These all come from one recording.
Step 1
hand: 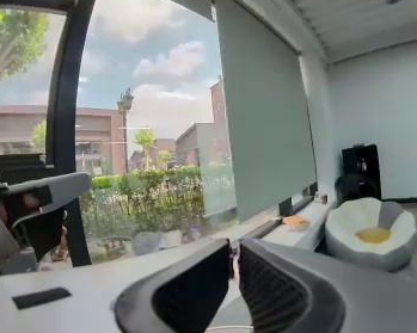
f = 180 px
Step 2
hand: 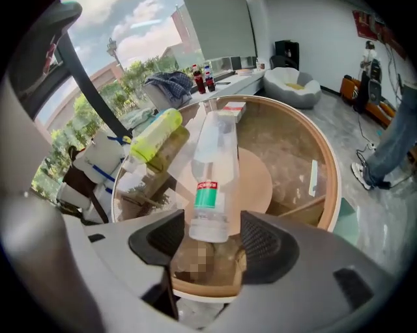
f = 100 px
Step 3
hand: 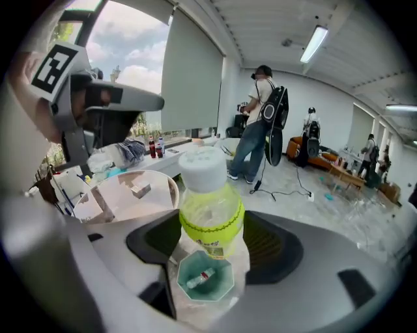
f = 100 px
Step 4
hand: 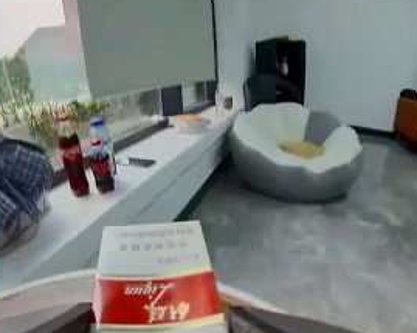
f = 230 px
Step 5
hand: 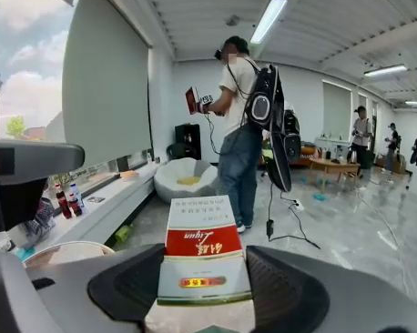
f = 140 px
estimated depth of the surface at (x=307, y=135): 10.9 ft
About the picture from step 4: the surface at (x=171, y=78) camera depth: 4.3 ft
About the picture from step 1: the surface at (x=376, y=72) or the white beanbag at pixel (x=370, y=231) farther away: the surface at (x=376, y=72)
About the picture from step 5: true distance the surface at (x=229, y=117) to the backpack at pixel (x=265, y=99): 0.9 ft
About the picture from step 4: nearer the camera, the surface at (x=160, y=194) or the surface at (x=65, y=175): the surface at (x=65, y=175)
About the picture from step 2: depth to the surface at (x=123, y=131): 1.6 ft
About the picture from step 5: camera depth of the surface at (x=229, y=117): 3.1 ft
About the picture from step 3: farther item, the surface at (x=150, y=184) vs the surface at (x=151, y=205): the surface at (x=150, y=184)
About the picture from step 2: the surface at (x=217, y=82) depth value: 2.8 ft
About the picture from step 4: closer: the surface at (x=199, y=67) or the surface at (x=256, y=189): the surface at (x=256, y=189)
